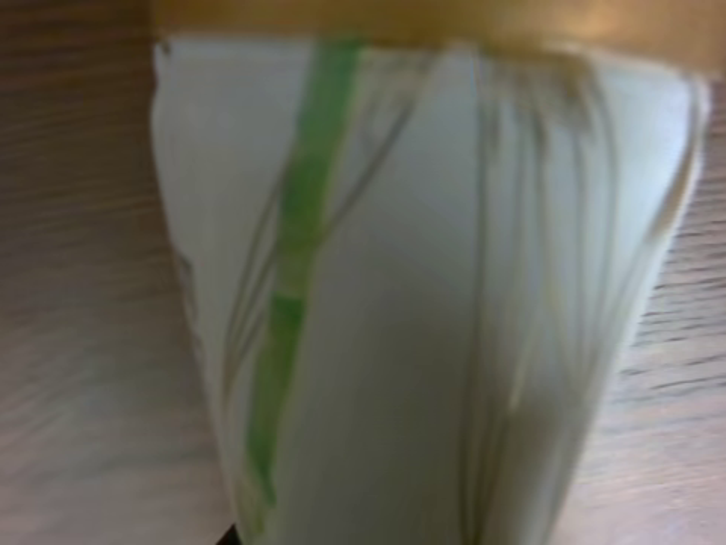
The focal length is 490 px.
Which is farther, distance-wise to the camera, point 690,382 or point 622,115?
point 690,382

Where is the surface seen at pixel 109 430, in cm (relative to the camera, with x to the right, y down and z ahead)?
(-5.4, 3.3, 10.4)

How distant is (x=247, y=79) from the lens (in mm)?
72

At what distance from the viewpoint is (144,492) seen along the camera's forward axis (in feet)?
0.377

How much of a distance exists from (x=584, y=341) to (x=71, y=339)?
0.102 metres

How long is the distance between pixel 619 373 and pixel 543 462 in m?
0.031

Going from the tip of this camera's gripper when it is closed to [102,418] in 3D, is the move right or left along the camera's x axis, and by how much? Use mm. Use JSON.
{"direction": "left", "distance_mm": 55}

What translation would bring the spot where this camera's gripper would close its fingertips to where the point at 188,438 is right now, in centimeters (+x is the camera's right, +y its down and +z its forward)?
(-3.9, 0.2, 1.2)

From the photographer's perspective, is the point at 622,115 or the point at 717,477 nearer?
the point at 622,115

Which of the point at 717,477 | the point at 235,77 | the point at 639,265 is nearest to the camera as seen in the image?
the point at 235,77

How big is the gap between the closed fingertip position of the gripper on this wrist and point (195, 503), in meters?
0.052

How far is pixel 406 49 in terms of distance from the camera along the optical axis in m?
0.072

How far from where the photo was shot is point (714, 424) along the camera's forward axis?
12.3 centimetres

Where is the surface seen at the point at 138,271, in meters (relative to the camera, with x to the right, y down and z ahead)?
(-0.039, 0.000, 0.086)

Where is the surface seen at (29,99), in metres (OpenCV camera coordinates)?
(-0.048, -0.025, 0.071)

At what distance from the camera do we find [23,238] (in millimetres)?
81

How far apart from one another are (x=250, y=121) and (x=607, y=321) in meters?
0.080

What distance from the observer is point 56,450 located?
0.346 feet

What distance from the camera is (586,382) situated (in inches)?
4.32

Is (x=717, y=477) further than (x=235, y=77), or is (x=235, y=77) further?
(x=717, y=477)

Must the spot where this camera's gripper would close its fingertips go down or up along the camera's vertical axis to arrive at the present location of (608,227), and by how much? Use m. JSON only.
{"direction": "up", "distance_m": 0.043}

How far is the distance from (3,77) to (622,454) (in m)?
0.150

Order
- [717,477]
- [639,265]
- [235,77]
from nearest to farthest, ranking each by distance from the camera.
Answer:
[235,77] → [639,265] → [717,477]

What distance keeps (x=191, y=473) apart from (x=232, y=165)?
0.247 feet

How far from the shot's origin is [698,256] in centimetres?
9.6

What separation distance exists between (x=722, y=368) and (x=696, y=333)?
0.050 ft

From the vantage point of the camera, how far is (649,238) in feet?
0.304
